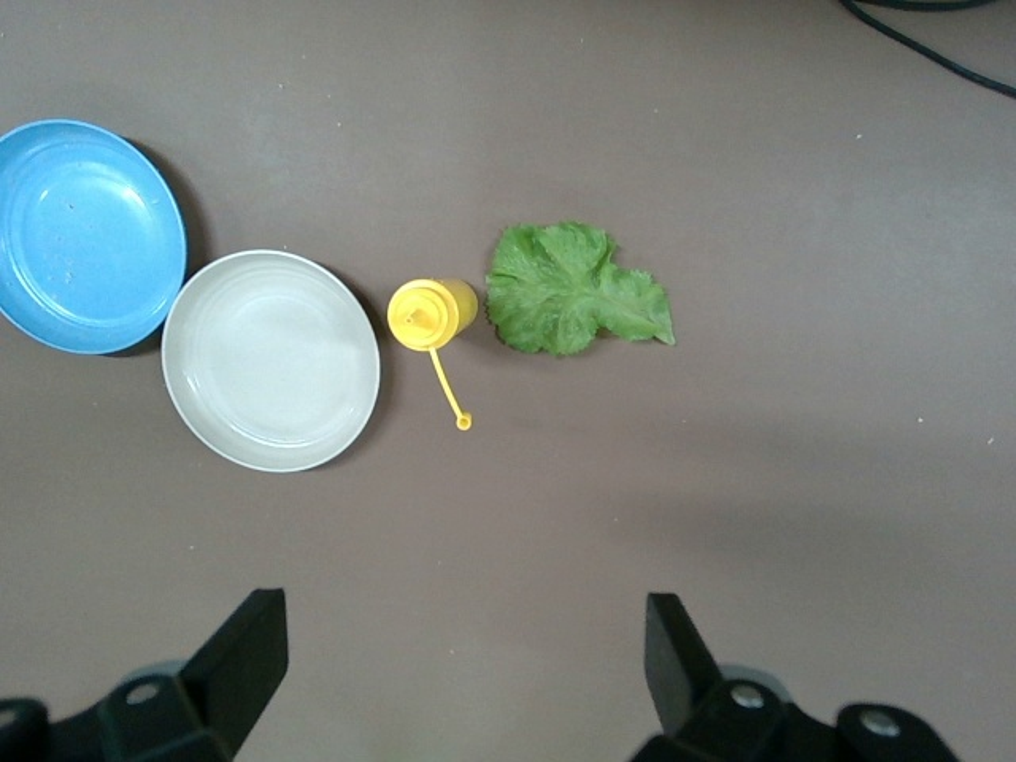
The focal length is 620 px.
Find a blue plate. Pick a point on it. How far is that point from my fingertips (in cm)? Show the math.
Where the fingertips would meet: pixel (471, 607), depth ≈ 16.4 cm
Blue plate: pixel (78, 235), depth ≈ 54.8 cm
Ahead = object depth - fingertip depth = 54.8 - 16.4 = 38.4 cm
Right of the fingertips ≈ -38.0 cm
Down from the fingertips ≈ -19.3 cm
Distance = √(ahead² + right² + down²) = √(38.4² + (-38.0)² + (-19.3)²) = 57.4 cm
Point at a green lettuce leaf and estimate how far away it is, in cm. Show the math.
Position in the image: (570, 288)
Opposite edges: (485, 293), (658, 284)
Size in the image = √((658 - 485)² + (293 - 284)²) = 173 px
Actual size ≈ 14.7 cm
Distance from the camera = focal length × actual size / size in the image = 620 × 14.7 / 173 = 52.7 cm
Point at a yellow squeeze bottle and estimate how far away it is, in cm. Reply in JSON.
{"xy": [429, 315], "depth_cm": 39.0}
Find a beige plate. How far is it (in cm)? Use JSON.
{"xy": [273, 361], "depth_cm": 55.5}
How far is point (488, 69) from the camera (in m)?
0.502
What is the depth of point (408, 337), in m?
0.401
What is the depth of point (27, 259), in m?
0.555
